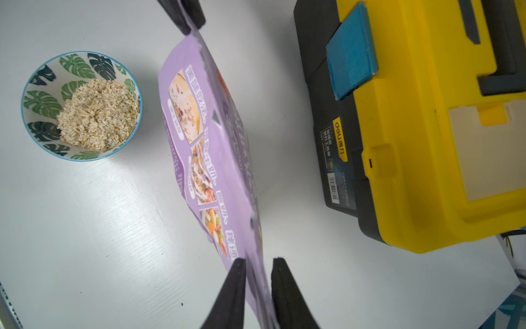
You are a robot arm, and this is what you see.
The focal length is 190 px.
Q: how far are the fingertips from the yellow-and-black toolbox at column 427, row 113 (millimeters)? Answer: 159 mm
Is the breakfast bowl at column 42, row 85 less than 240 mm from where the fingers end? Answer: No
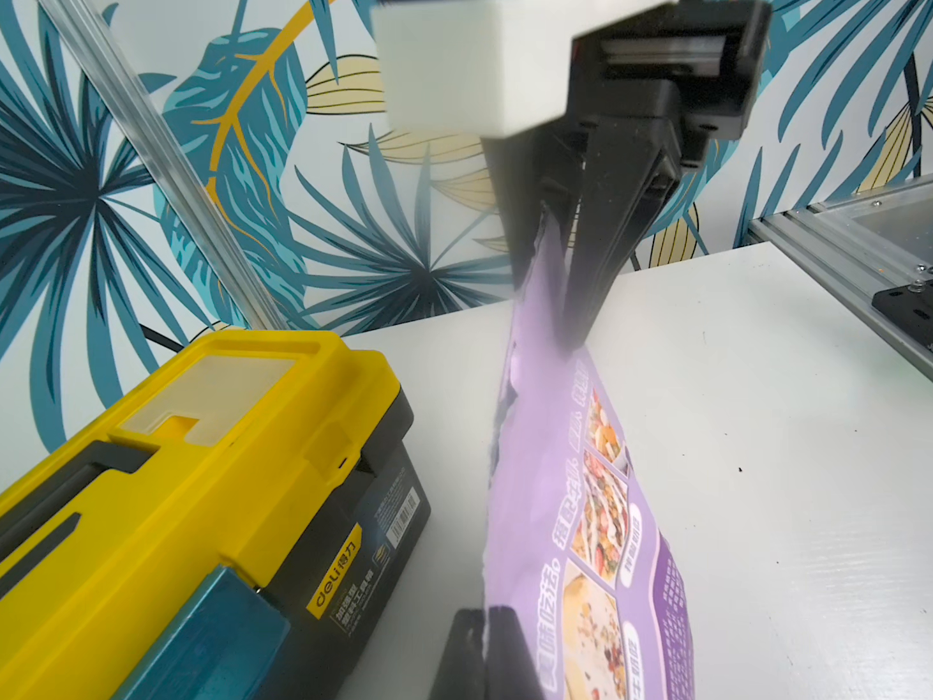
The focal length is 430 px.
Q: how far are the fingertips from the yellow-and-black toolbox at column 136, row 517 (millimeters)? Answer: 187 mm
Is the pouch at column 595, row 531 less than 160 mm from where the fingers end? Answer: Yes
